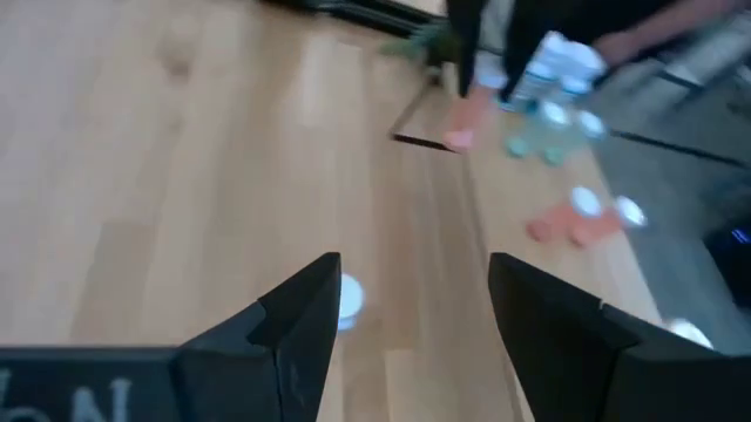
1. Does the white cap @ 584,203 sit on the left-hand side of the gripper in this picture?
No.
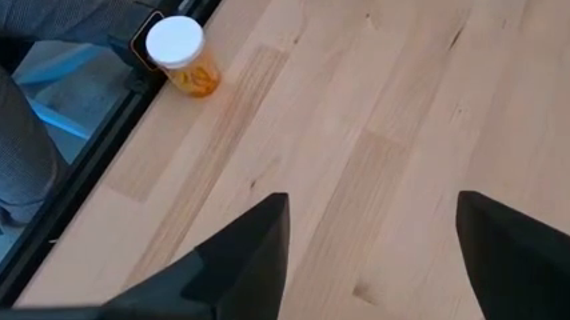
2. Does the bottle sit on the left-hand side of the gripper in this picture?
Yes.
